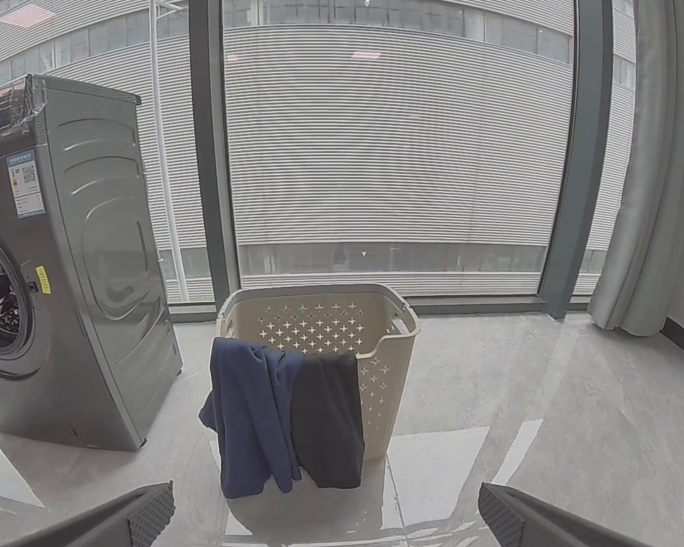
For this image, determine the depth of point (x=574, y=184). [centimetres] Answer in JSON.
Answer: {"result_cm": 127.9}
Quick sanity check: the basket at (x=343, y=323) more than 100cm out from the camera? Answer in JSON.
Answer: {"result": false}
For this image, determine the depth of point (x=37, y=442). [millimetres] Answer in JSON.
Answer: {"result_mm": 617}
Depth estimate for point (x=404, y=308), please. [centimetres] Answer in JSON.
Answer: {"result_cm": 68.6}
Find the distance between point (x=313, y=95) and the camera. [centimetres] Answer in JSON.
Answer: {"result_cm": 115.4}
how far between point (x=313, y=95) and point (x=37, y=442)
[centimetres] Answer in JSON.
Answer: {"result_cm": 144.9}
